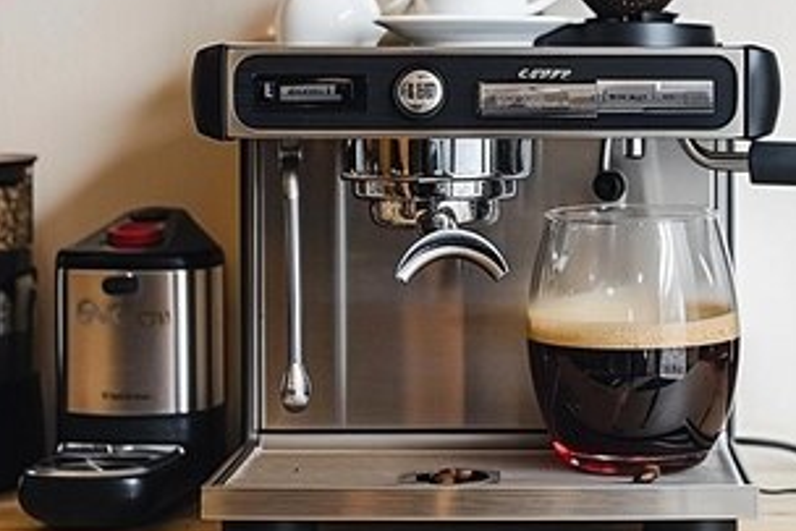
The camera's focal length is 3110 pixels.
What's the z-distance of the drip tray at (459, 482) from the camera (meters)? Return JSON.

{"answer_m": 1.686}

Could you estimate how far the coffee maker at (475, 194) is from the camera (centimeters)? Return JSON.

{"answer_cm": 173.0}

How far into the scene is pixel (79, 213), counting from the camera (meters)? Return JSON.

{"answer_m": 1.957}

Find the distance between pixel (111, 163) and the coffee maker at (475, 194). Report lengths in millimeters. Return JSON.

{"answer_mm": 333}

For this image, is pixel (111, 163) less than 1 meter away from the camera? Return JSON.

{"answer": false}

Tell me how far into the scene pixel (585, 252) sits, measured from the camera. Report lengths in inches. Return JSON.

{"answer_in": 67.4}

